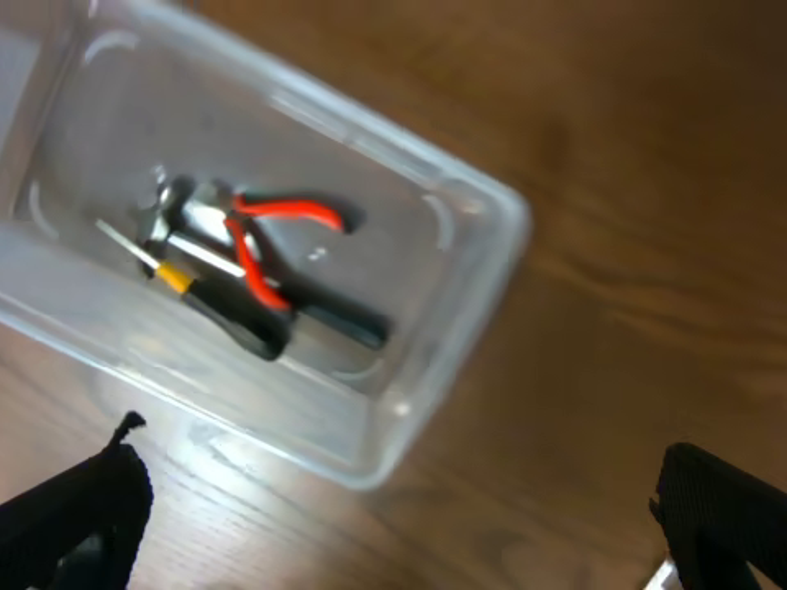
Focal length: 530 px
[INFO] the screwdriver box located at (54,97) left-right relation to gripper: left
[INFO] approach-axis distance from the jaw tips to the screwdriver box: 12.3 inches
[INFO] required vertical TCP shift to the screwdriver box, wrist frame: up 1.7 inches
